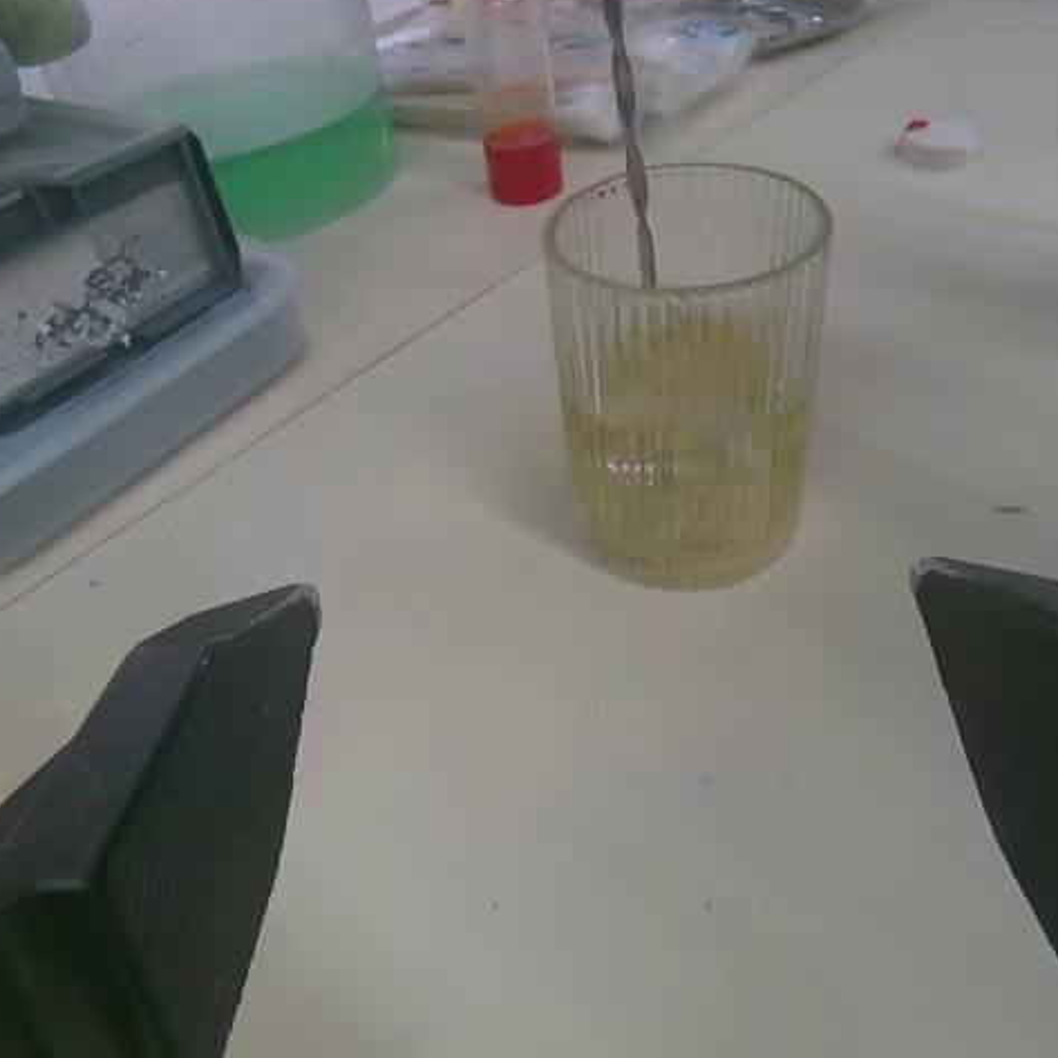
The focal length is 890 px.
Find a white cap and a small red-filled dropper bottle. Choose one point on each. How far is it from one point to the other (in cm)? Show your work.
White cap: pixel (931, 142), depth ≈ 41.2 cm
Small red-filled dropper bottle: pixel (508, 57), depth ≈ 40.4 cm
Difference in the image plane ≈ 20.2 cm
Depth difference = 41.2 - 40.4 = 0.8 cm
Distance = √(difference in the image plane² + depth difference²) = √(20.2² + 0.8²) = 20.2 cm
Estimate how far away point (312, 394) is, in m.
0.349
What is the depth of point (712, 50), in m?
0.468
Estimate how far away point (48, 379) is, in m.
0.294
